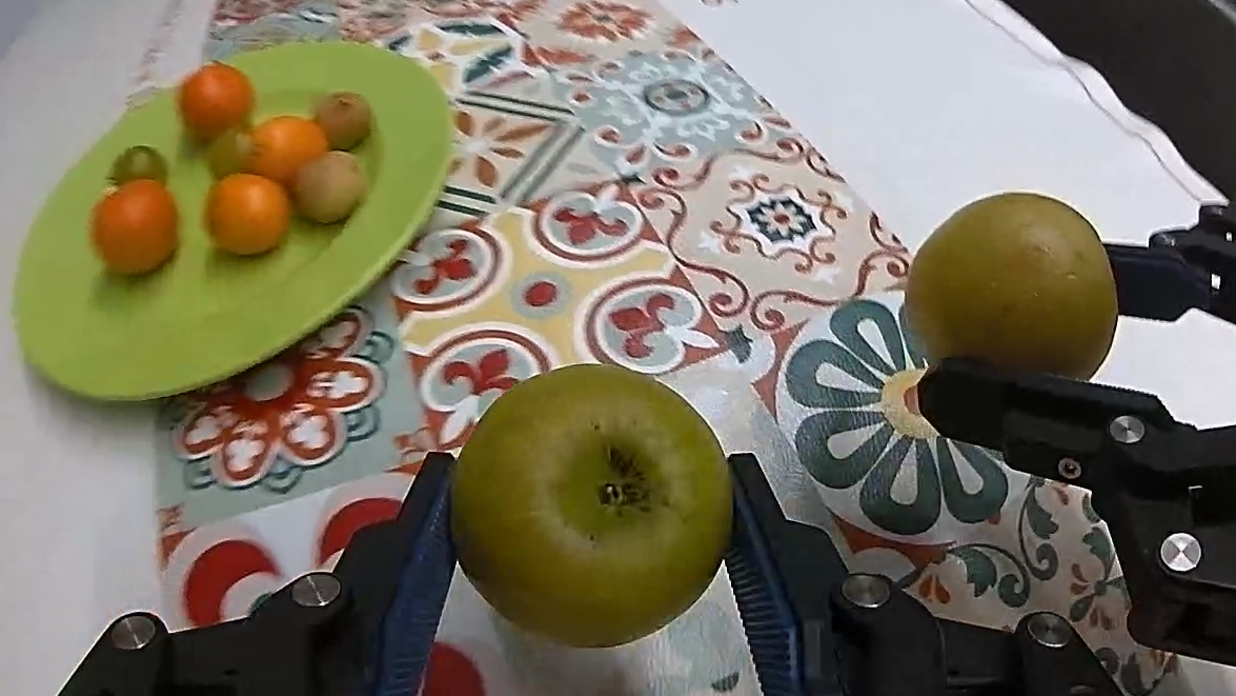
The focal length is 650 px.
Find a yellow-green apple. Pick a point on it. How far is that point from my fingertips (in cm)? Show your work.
Where the fingertips would meet: pixel (588, 473), depth ≈ 13.1 cm
Yellow-green apple: pixel (593, 504), depth ≈ 9.9 cm
Ahead = object depth - fingertip depth = 9.9 - 13.1 = -3.2 cm
Right of the fingertips ≈ 0.1 cm
Down from the fingertips ≈ -0.3 cm
Distance = sqrt(ahead^2 + right^2 + down^2) = sqrt((-3.2)^2 + 0.1^2 + (-0.3)^2) = 3.2 cm
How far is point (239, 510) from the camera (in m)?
0.172
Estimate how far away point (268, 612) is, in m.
0.069
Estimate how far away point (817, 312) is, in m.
0.217
